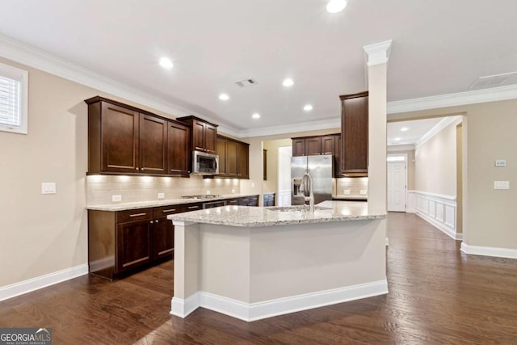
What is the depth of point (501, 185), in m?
3.835
